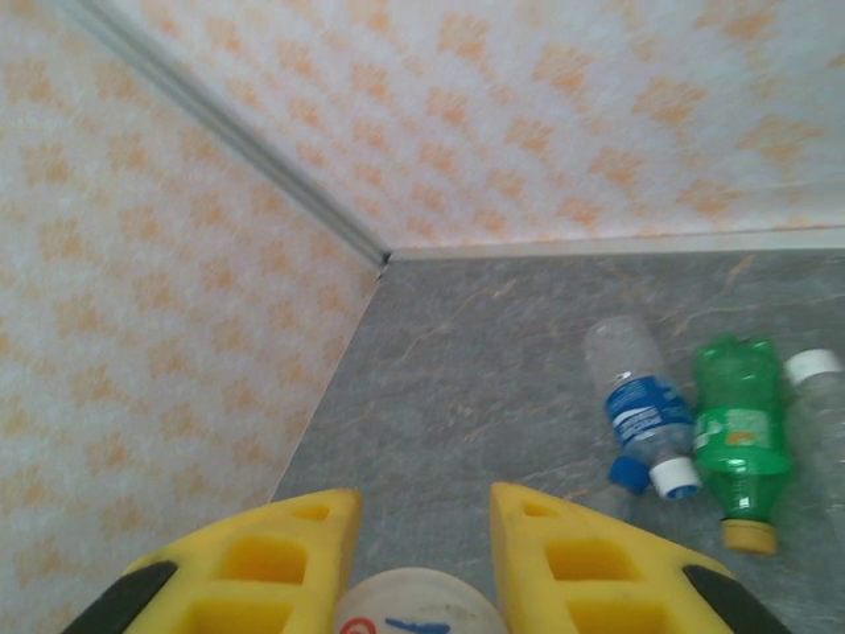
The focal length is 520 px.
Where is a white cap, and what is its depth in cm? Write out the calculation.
Position in the image: (676, 478)
Edges: (655, 485), (696, 471)
Span in the image = sqrt((696 - 655)^2 + (485 - 471)^2) = 43 px
Real span ≈ 3.2 cm
Depth = focal length * real span / span in the image = 520 * 3.2 / 43 = 38.7 cm
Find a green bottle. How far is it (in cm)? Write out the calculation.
Position in the image: (743, 461)
Edges: (742, 341), (745, 551)
Span in the image = sqrt((745 - 742)^2 + (551 - 341)^2) = 210 px
Real span ≈ 15.5 cm
Depth = focal length * real span / span in the image = 520 * 15.5 / 210 = 38.4 cm
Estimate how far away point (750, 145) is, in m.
0.44
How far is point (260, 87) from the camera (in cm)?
66.8
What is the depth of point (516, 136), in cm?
55.1
